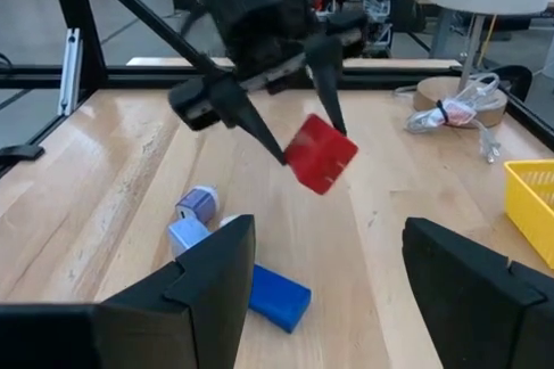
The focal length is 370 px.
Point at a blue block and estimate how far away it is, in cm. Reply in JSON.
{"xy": [281, 296], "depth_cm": 29.4}
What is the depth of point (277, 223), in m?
0.384
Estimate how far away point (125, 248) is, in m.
0.352
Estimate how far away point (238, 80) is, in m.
0.320
